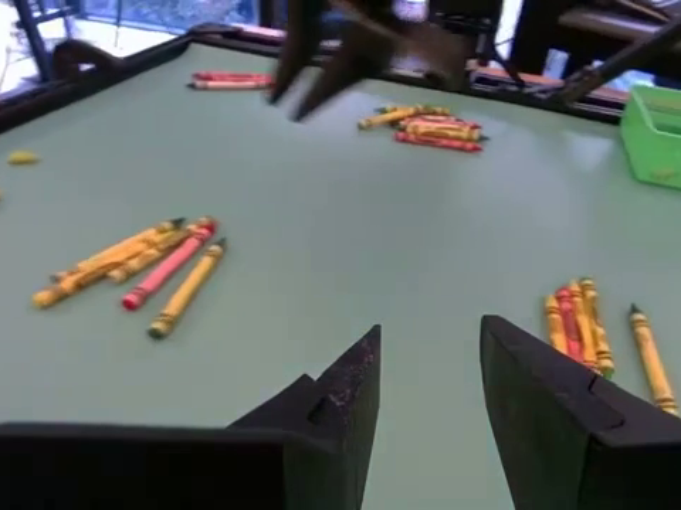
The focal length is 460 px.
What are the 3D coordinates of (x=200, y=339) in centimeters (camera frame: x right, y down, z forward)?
(-7.7, 4.7, 26.3)

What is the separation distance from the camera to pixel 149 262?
307mm

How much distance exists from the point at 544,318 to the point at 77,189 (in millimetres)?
359

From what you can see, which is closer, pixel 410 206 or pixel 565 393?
pixel 565 393

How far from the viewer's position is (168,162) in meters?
0.41

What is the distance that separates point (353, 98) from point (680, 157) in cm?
35.1

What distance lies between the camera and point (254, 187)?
0.39 m

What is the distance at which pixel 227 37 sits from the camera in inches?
26.61

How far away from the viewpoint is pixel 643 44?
0.48 meters

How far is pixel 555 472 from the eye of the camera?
2.53 inches

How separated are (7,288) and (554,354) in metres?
0.31

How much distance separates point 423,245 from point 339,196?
0.09 meters

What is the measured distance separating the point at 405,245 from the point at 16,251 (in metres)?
0.26

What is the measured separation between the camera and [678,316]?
0.961 feet

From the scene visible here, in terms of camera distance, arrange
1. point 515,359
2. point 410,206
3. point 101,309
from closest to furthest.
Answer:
1. point 515,359
2. point 101,309
3. point 410,206

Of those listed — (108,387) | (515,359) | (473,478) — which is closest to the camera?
(515,359)

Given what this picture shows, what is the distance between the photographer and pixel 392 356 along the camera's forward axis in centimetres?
25.9

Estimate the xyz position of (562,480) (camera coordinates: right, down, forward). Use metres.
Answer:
(0.031, 0.032, 0.062)

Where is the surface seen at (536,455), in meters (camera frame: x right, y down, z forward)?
(0.031, 0.032, 0.070)

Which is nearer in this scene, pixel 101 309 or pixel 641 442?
pixel 641 442

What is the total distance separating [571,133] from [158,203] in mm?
446

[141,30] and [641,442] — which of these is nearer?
[641,442]

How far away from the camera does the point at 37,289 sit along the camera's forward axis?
0.942 feet
